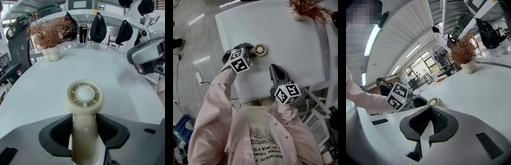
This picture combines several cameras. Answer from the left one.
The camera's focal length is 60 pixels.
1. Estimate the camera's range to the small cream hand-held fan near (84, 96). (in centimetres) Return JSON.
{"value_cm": 9.1}
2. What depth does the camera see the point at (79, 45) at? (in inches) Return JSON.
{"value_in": 27.8}
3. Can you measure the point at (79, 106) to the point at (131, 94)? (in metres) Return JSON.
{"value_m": 0.164}
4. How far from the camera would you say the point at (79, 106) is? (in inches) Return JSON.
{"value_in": 3.2}
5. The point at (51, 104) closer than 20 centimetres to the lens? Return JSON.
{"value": true}
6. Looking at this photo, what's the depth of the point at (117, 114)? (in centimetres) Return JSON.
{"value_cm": 10.7}
